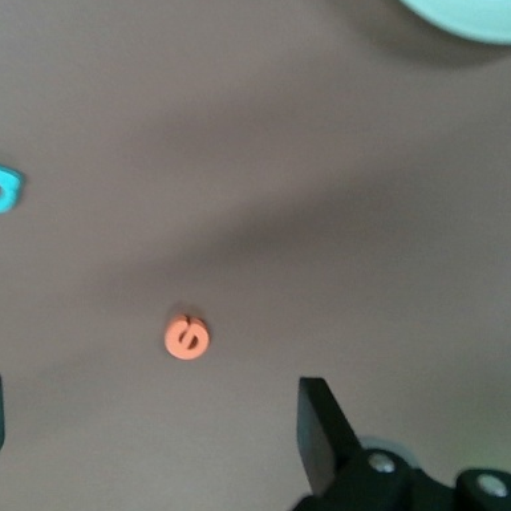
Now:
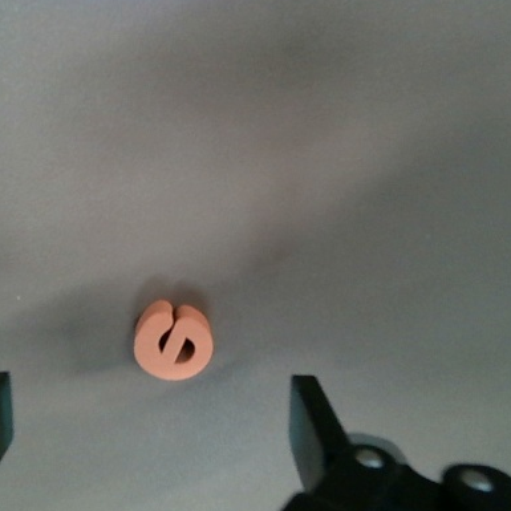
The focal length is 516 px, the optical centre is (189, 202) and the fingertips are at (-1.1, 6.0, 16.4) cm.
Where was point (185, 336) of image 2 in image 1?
[193, 334]
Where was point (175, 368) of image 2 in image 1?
[187, 352]
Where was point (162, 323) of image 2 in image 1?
[181, 326]
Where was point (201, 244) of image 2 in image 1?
[204, 284]
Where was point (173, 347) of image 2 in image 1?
[187, 340]
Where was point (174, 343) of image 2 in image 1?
[187, 337]
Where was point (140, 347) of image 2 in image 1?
[169, 339]
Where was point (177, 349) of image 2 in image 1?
[189, 341]
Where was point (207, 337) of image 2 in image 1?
[206, 335]
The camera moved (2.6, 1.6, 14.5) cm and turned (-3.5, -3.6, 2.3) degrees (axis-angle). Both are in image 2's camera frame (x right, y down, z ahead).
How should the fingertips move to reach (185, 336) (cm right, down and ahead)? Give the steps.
In image 1: (193, 334)
Lens distortion: small
Corrected for the turn = (193, 334) rotated by (3.5, 3.6, -2.3) degrees = (230, 300)
Parallax in x = 230 - 185 = 45 px
Pixels from centre = 230 - 189 = 41 px
Depth = (focal length * move right - pixels from centre * move ahead) / parallax = (516 * 2.6 - 41 * 14.5) / 45 = (1341.6 - 594.5) / 45 = 747.1 / 45 = 16.6 cm
Right of the camera = (x - centre x) * depth / focal length = (185 - 189) * 16.6 / 516 = -0.1 cm
Down from the camera = (y - centre y) * depth / focal length = (336 - 202) * 16.6 / 516 = 4.3 cm
Offset = (right, down, depth) - fingertips = (-0.1, 4.3, 16.6) - (-1.1, 6.0, 16.4) = (1.0, -1.7, 0.2) cm
Would closing now pinch that exact spot? maybe
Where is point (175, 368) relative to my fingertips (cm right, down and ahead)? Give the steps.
In image 1: (187, 352)
Lens distortion: small
Corrected for the turn = (187, 352) rotated by (3.5, 3.6, -2.3) degrees = (225, 318)
Parallax in x = 225 - 175 = 50 px
Pixels from centre = 225 - 189 = 36 px
Depth = (focal length * move right - pixels from centre * move ahead) / parallax = (516 * 2.6 - 36 * 14.5) / 50 = (1341.6 - 522) / 50 = 819.6 / 50 = 16.4 cm
Right of the camera = (x - centre x) * depth / focal length = (175 - 189) * 16.4 / 516 = -0.4 cm
Down from the camera = (y - centre y) * depth / focal length = (368 - 202) * 16.4 / 516 = 5.3 cm
Offset = (right, down, depth) - fingertips = (-0.4, 5.3, 16.4) - (-1.1, 6.0, 16.4) = (0.7, -0.7, 0.0) cm
Would closing now pinch that exact spot? yes
